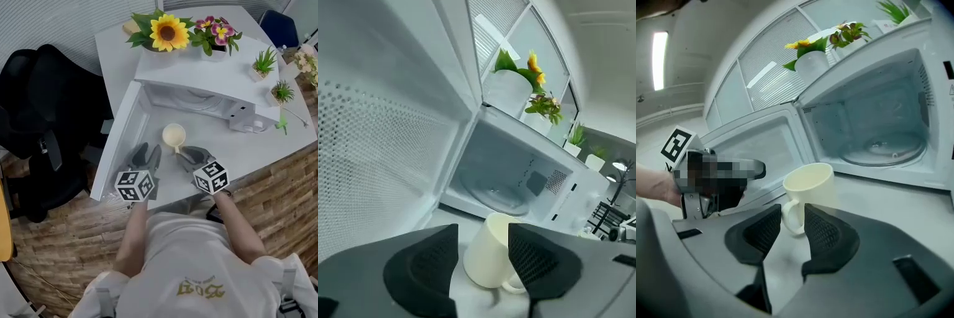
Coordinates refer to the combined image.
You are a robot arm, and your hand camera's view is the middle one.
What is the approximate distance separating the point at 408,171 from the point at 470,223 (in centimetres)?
22.1

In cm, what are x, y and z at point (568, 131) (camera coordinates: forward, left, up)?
(198.4, -169.4, 52.8)

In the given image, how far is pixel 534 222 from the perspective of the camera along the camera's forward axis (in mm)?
306

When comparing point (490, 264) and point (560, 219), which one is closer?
point (490, 264)

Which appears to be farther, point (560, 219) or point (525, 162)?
point (525, 162)

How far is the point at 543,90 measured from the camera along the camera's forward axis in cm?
28.5

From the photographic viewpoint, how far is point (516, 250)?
0.268ft

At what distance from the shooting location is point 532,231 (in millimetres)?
72

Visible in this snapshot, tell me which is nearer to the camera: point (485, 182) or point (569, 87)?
point (485, 182)

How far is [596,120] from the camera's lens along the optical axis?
1713 millimetres

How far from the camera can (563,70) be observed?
4.107 feet

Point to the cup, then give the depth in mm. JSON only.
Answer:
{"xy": [488, 250], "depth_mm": 132}

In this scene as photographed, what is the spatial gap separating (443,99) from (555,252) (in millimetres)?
124

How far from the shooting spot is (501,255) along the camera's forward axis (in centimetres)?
12.9

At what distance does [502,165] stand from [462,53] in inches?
19.00

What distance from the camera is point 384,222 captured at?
88mm

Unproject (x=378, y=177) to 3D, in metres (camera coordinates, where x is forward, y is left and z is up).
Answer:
(0.066, 0.060, -0.011)

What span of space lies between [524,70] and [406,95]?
0.297 meters
